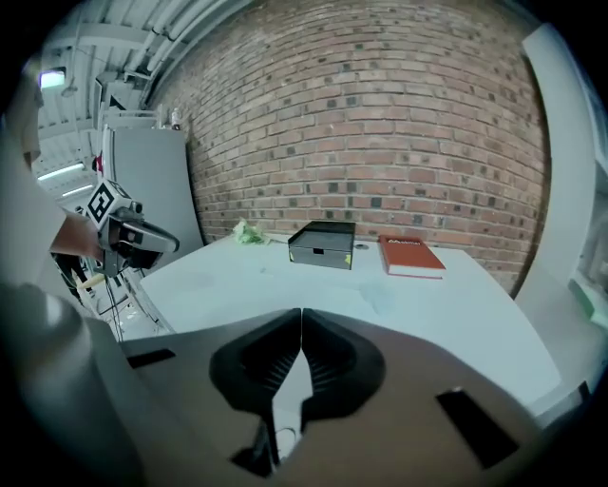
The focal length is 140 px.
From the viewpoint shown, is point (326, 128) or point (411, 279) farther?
point (326, 128)

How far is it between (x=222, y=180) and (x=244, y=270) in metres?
0.665

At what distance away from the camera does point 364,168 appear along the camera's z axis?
1.671 feet

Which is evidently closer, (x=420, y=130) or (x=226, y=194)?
(x=420, y=130)

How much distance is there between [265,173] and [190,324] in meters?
0.676

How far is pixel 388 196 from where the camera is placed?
513 millimetres

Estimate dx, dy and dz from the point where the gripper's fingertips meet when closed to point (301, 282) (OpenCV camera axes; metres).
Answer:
(-0.004, 0.060, 0.270)

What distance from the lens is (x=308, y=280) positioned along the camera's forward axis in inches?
15.04

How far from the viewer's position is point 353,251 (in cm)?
52.4

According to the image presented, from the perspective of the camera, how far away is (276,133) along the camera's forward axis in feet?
1.882

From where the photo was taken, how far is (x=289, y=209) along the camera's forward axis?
694mm

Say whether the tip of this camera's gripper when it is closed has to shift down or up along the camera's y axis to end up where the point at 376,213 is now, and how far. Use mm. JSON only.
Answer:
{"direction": "up", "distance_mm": 161}

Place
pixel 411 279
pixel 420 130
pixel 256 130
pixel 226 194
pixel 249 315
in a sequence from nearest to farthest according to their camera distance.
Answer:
pixel 249 315
pixel 411 279
pixel 420 130
pixel 256 130
pixel 226 194

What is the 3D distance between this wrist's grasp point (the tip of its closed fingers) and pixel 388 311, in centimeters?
25.0

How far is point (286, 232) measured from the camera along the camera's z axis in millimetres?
748

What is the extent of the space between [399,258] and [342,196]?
33.4 centimetres

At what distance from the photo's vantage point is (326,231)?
0.548 m

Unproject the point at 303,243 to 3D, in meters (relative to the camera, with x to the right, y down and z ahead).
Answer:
(-0.007, 0.010, 0.470)

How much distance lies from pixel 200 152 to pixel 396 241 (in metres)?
1.269

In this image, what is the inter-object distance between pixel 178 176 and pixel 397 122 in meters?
1.252

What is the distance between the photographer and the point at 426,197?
45.3cm

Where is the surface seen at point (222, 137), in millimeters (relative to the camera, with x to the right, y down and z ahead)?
(-492, -608, 678)

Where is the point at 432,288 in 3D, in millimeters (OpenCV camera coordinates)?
(326, 126, 288)

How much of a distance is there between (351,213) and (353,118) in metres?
0.389

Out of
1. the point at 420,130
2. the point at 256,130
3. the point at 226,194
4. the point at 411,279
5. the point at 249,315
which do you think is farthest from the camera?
the point at 226,194

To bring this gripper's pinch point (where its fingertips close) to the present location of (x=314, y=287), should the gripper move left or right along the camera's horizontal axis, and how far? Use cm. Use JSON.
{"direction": "right", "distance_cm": 3.0}

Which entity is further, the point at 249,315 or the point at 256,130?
the point at 256,130
